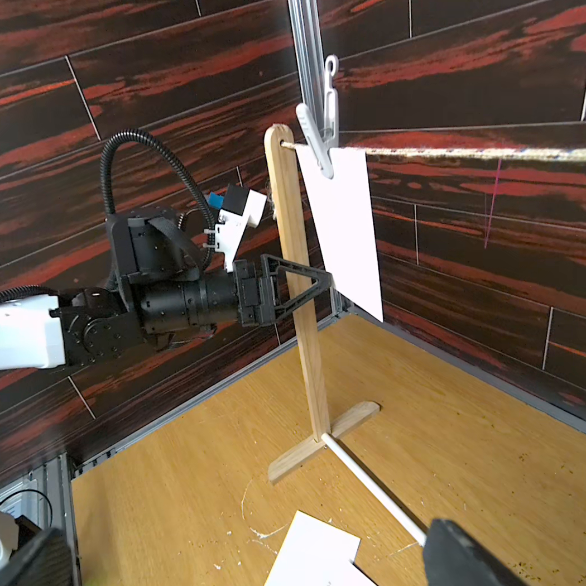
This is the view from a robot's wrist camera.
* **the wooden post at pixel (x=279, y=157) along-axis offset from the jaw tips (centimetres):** 34.5
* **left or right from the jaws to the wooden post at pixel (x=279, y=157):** right
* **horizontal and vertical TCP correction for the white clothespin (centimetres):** 6.5 right; 8.1 up
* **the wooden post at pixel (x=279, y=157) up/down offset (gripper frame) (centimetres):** 6.7 up
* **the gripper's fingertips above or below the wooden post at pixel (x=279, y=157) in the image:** below
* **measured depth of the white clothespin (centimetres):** 31.4
